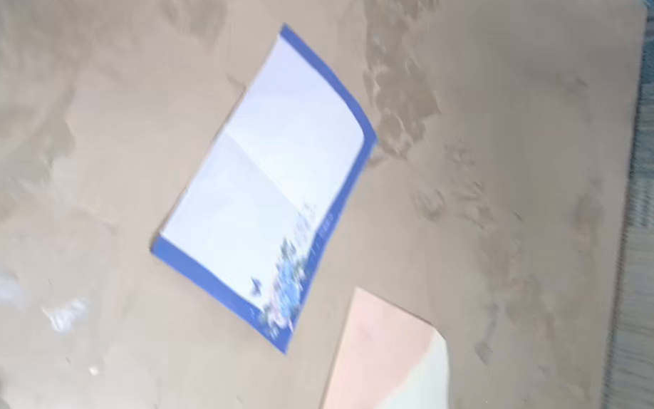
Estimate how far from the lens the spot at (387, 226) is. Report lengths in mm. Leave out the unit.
420

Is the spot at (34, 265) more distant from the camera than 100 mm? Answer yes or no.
Yes

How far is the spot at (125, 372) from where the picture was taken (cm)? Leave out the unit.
25

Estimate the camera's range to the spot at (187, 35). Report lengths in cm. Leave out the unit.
27

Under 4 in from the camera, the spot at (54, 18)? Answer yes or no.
No

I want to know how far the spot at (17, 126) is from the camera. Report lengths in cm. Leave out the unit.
20

